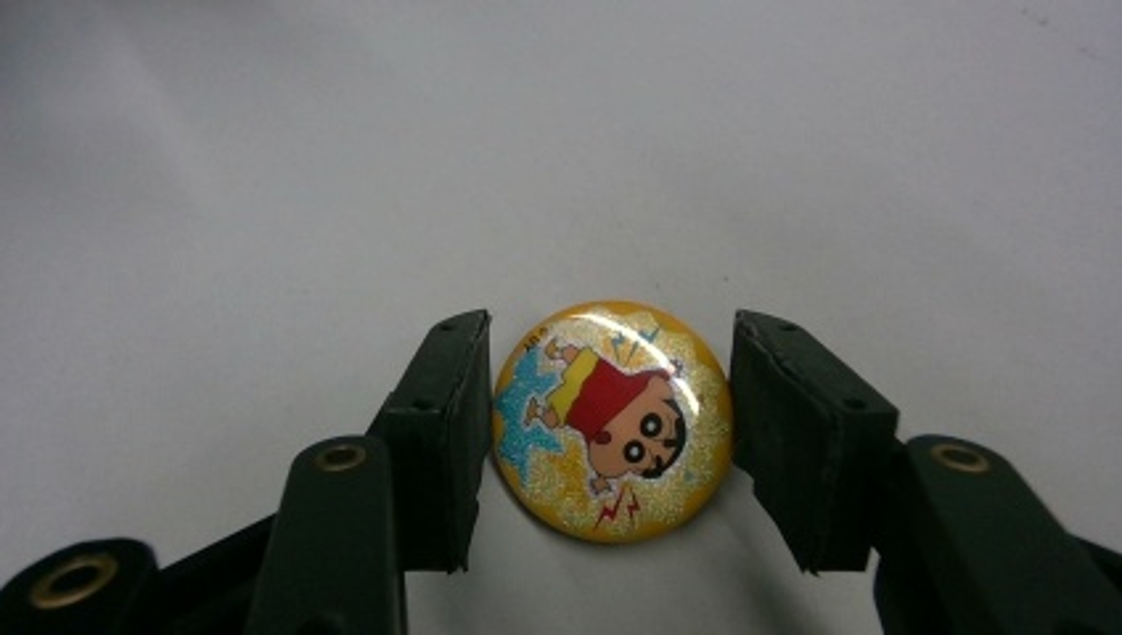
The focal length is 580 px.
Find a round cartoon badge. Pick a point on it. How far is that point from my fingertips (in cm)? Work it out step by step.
Where the fingertips would meet: pixel (605, 350), depth ≈ 11.2 cm
Round cartoon badge: pixel (612, 406), depth ≈ 8.7 cm
Ahead = object depth - fingertip depth = 8.7 - 11.2 = -2.5 cm
Right of the fingertips ≈ -0.1 cm
Down from the fingertips ≈ 0.7 cm
Distance = √(ahead² + right² + down²) = √((-2.5)² + (-0.1)² + 0.7²) = 2.6 cm
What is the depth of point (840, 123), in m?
0.156
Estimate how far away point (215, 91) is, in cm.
16.7
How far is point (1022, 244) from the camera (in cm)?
13.3
